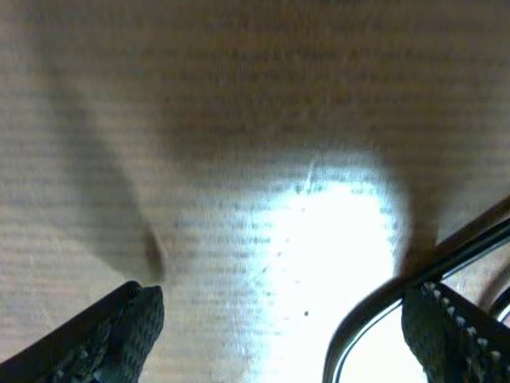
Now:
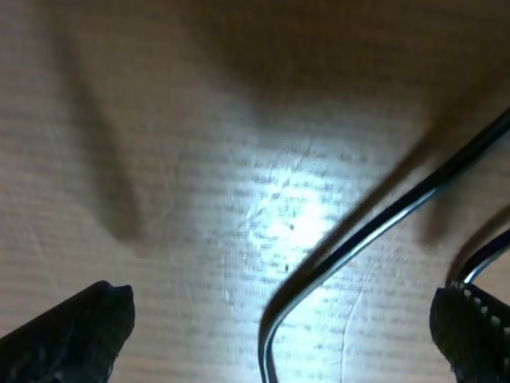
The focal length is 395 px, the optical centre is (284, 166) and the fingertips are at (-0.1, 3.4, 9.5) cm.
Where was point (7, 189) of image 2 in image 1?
[13, 272]
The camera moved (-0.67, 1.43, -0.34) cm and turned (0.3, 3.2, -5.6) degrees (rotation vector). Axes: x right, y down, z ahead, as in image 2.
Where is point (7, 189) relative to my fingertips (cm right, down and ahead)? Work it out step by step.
Same point in image 1: (13, 272)
Lens distortion: small
Corrected for the turn = (13, 272) rotated by (-0.3, -3.2, 5.6) degrees = (-31, 249)
Shift in y = 249 - 189 = 60 px
Pixels from centre = 249 - 166 = 83 px
Depth = (focal length · move down - pixels from centre · move ahead) / shift = (395 · 1.43 - 83 · (-0.34)) / 60 = (564.85 - (-28.22)) / 60 = 593.07 / 60 = 9.9 cm
Right of the camera = (x - centre x) · depth / focal length = (7 - 284) · 9.9 / 395 = -6.9 cm
Down from the camera = (y - centre y) · depth / focal length = (189 - 166) · 9.9 / 395 = 0.6 cm
From the fingertips = (right, down, depth) - fingertips = (-6.9, 0.6, 9.9) - (-0.1, 3.4, 9.5) = (-6.8, -2.8, 0.4) cm
Between the fingers? no
